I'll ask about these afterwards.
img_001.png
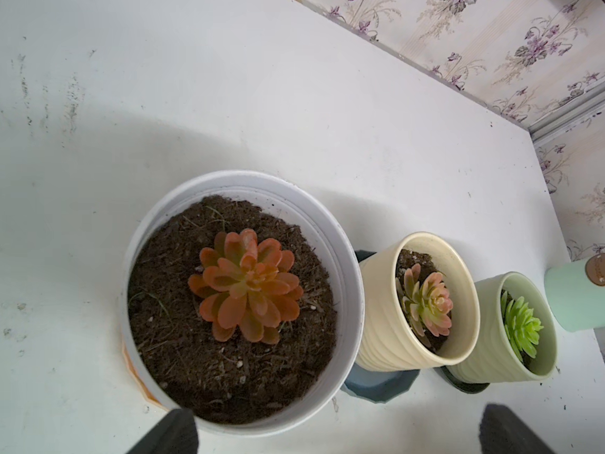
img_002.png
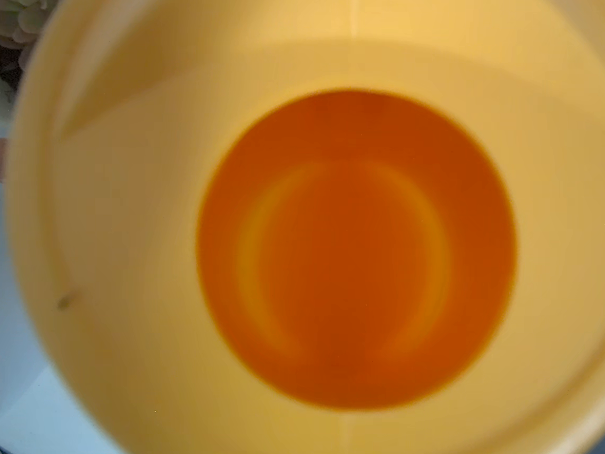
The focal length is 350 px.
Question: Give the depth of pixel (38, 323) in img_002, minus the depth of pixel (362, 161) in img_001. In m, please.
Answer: -0.376m

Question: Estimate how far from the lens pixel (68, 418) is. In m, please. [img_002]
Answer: 0.348m

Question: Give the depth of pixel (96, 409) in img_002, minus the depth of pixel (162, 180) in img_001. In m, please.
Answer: -0.249m

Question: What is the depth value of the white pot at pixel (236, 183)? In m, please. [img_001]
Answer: 0.217m

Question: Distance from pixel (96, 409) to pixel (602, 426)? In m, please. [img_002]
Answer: 0.086m

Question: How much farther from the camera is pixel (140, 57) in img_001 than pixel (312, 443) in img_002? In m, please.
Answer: 0.281m

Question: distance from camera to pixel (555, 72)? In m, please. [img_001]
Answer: 0.674m

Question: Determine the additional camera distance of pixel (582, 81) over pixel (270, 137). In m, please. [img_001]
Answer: 0.314m

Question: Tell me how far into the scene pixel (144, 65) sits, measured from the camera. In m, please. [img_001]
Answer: 0.343m

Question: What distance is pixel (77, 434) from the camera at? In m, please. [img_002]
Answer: 0.353m

